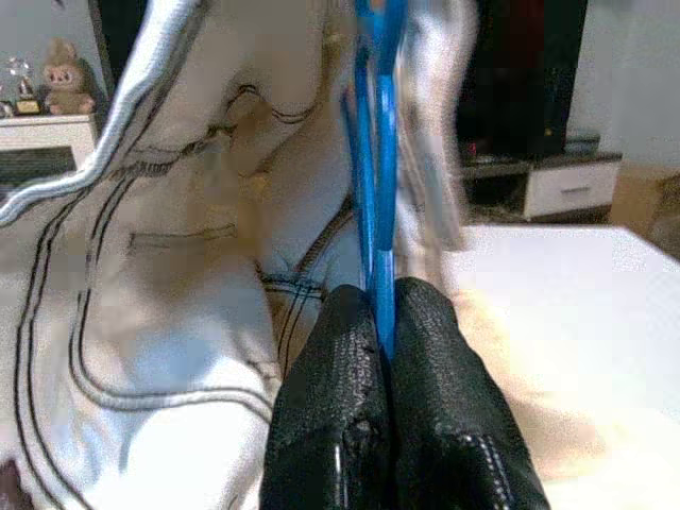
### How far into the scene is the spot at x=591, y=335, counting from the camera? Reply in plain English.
About 409 mm.

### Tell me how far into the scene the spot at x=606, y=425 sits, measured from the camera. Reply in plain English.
299 mm from the camera.

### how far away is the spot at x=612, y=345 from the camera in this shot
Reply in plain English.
Around 391 mm.

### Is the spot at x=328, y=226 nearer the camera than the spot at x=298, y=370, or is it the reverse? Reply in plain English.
The spot at x=298, y=370 is nearer the lens.

